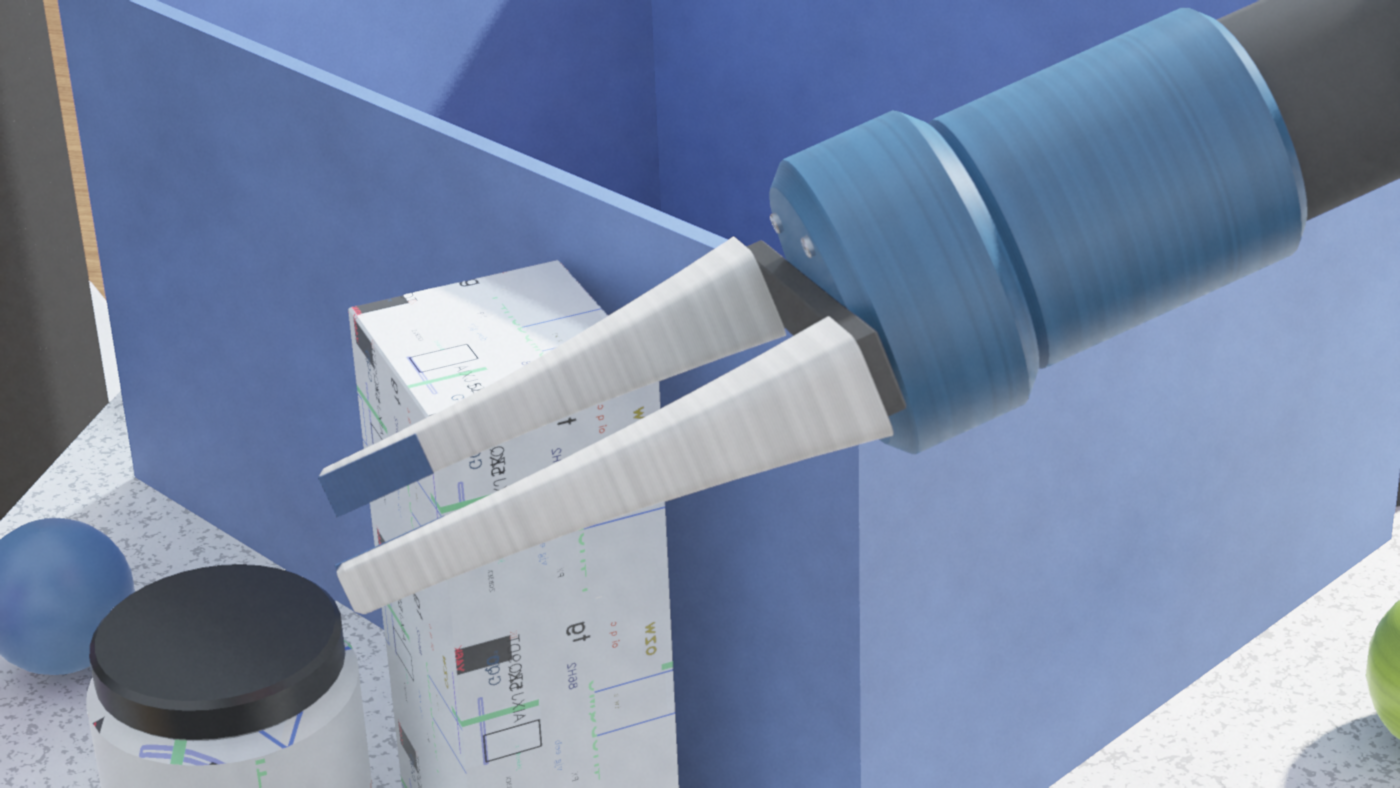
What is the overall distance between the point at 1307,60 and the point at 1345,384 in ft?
1.216

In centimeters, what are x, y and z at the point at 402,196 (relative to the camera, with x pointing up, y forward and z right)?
(6.5, 89.3, -9.7)

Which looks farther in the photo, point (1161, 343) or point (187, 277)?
point (187, 277)

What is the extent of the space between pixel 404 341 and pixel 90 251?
8.674ft

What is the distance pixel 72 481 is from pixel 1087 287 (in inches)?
23.91

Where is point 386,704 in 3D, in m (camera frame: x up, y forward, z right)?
(-0.110, 0.971, -0.112)

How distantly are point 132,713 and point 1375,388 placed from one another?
0.458 m

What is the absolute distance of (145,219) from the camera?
1.024 meters

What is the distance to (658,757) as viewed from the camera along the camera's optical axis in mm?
846

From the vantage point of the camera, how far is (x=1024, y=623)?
0.870 metres

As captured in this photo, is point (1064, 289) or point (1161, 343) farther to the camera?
point (1161, 343)

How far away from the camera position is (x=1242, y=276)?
25.09 inches

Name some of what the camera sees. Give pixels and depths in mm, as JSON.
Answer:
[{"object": "ball", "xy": [57, 592], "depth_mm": 960}]

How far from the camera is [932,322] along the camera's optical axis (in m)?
0.600

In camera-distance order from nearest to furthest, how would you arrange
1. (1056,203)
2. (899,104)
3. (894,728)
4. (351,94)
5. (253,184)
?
(1056,203)
(894,728)
(351,94)
(253,184)
(899,104)

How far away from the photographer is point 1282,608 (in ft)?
3.265

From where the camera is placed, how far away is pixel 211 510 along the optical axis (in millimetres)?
1075

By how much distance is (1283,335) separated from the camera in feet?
3.042
